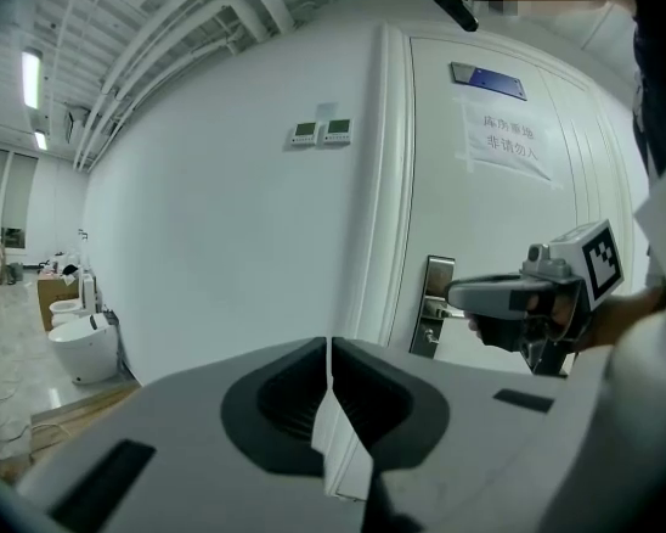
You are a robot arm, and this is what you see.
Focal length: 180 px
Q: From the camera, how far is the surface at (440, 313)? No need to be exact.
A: 0.43 metres
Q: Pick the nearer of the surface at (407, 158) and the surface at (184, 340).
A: the surface at (407, 158)
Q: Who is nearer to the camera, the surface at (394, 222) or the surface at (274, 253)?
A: the surface at (394, 222)
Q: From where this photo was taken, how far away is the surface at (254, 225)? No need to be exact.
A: 0.56 metres
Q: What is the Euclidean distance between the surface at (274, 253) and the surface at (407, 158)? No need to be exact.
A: 0.47 metres
